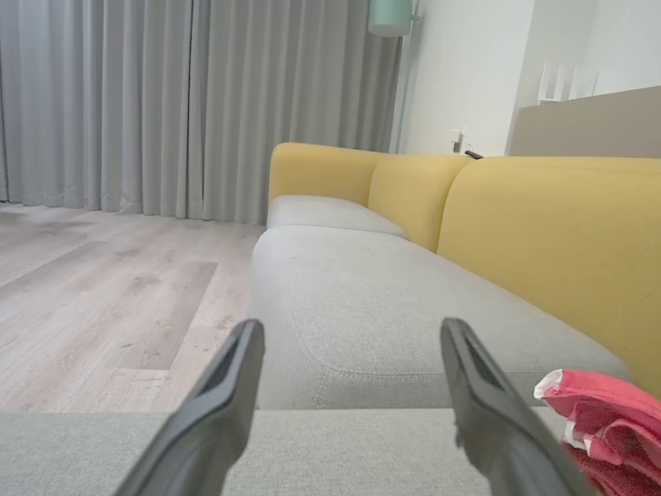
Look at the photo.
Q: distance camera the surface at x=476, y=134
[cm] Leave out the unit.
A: 217.1
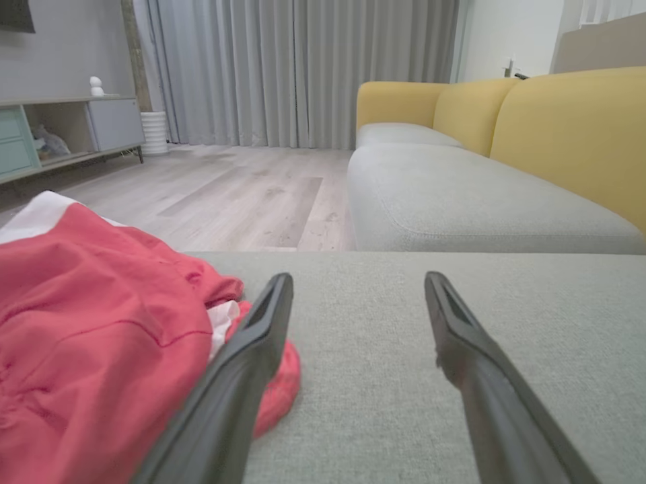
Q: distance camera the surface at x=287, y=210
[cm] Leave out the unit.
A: 173.2
